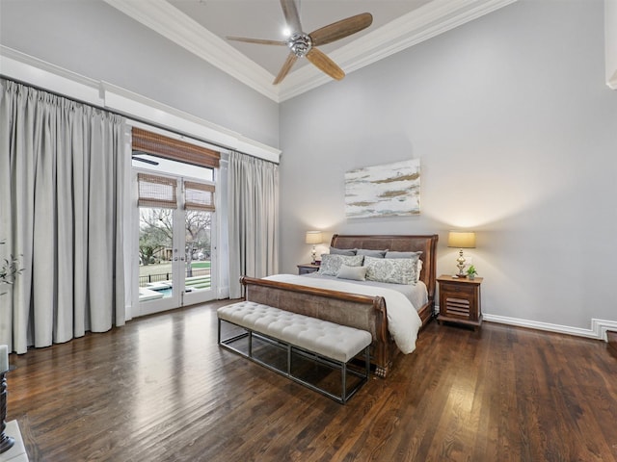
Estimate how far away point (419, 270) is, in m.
3.90
